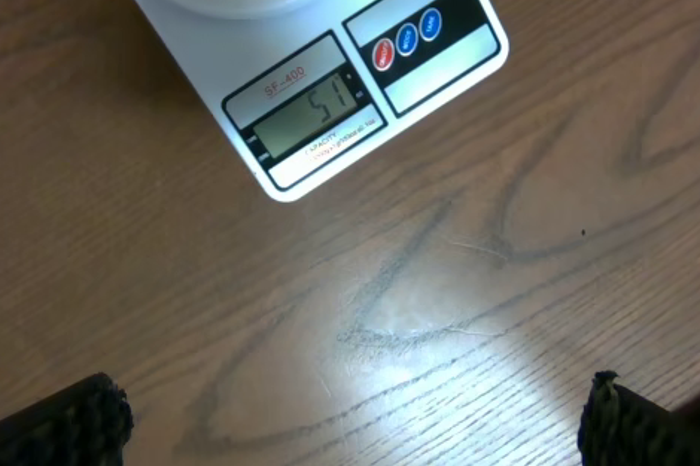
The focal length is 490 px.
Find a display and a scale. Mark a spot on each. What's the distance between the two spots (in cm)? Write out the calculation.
Display: pixel (315, 110), depth ≈ 24.9 cm
Scale: pixel (323, 55), depth ≈ 24.2 cm
Offset across the image ≈ 2.6 cm
Depth offset = 24.9 - 24.2 = 0.7 cm
Distance = sqrt(offset across the image^2 + depth offset^2) = sqrt(2.6^2 + 0.7^2) = 2.7 cm
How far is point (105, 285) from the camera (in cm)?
26.7
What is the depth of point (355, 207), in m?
0.273
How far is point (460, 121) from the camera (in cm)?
27.2
